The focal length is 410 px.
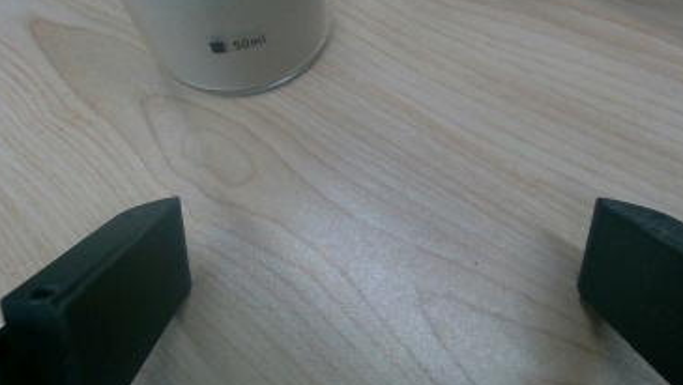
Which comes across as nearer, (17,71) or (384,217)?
(384,217)

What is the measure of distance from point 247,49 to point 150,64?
0.136 ft

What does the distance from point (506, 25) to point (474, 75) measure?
2.5 cm

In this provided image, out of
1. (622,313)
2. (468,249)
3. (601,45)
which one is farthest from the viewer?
(601,45)

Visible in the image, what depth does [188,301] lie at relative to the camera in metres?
0.09

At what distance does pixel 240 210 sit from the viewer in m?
0.10

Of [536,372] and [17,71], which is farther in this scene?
[17,71]

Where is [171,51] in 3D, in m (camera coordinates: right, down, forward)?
(-0.043, -0.036, 0.103)

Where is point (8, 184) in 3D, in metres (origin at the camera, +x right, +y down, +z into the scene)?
(-0.086, -0.002, 0.105)

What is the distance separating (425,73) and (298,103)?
0.126 feet

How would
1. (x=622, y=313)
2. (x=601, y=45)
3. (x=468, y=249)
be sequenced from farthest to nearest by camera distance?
(x=601, y=45) > (x=468, y=249) > (x=622, y=313)

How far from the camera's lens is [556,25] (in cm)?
12.7

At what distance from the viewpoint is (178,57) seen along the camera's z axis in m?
0.10

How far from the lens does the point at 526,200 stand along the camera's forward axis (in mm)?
99

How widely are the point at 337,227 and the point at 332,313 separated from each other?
0.066 ft

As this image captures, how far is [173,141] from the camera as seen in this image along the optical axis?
0.360 ft

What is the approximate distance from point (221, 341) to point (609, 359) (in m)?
0.08

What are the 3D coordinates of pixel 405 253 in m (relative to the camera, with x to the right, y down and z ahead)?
(0.015, 0.014, 0.094)

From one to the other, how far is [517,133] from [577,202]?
23 millimetres

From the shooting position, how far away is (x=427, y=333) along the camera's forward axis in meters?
0.09

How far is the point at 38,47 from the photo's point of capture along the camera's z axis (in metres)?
0.13

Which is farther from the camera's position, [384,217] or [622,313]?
[384,217]

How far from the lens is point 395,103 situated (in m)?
0.11
